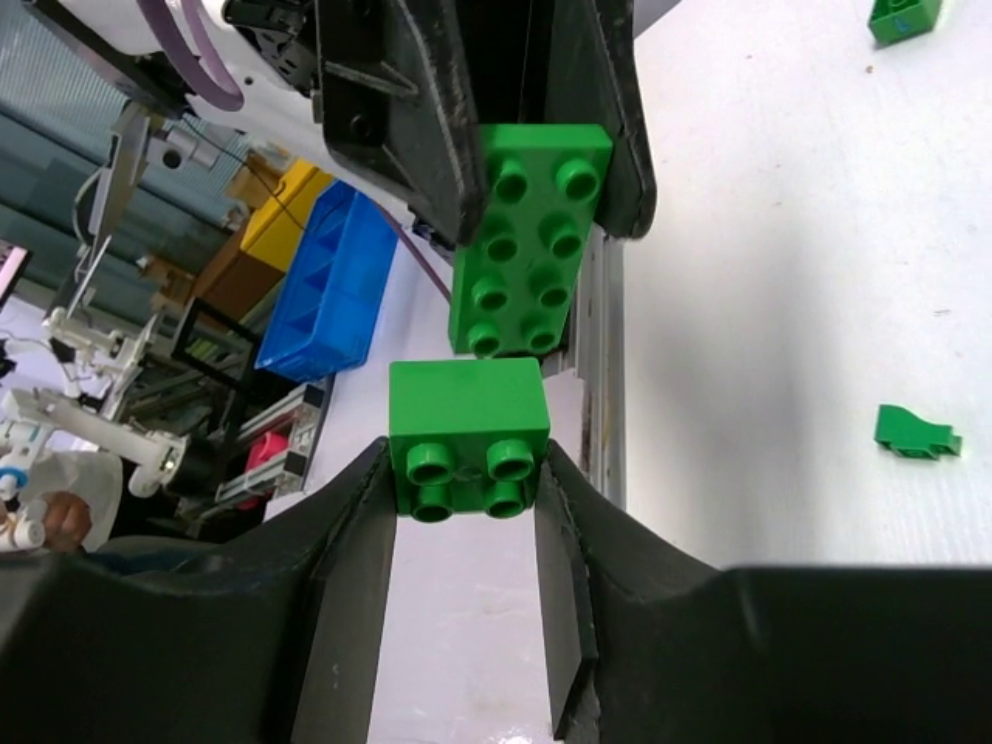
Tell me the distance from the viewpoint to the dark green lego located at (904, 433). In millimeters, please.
288 mm
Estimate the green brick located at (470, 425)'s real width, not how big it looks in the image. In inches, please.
1.3 in
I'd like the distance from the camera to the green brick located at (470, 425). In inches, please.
5.0 in
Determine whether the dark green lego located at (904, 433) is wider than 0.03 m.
no
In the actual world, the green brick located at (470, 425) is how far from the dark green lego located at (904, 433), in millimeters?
258 mm
